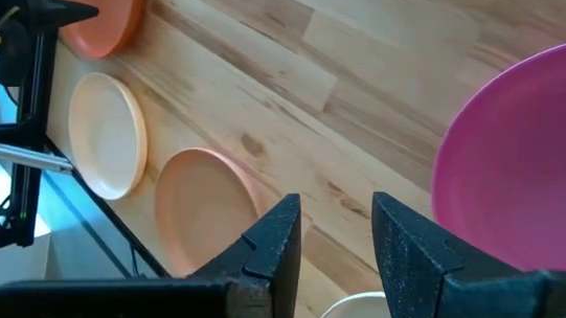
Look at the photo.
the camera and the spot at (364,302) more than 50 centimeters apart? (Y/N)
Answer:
N
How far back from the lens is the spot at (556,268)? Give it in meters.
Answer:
0.23 meters
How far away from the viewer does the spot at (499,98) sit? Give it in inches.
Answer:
8 inches
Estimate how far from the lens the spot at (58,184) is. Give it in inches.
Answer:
106 inches
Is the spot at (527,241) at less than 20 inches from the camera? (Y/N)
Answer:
Y
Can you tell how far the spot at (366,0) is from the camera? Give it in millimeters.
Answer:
276 millimeters
